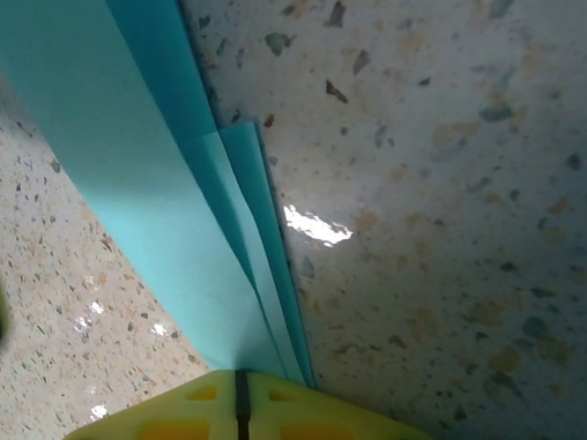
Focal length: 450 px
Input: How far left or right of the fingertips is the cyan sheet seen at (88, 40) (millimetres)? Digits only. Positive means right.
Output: -30
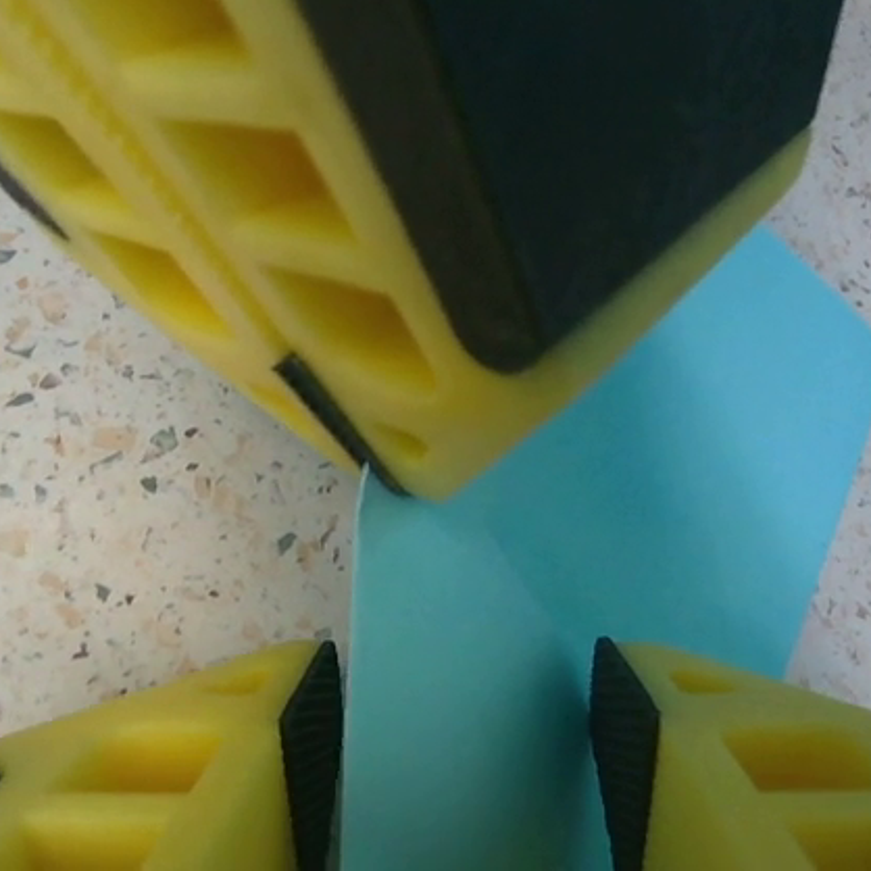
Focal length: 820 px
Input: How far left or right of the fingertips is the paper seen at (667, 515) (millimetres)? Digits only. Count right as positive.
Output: 31
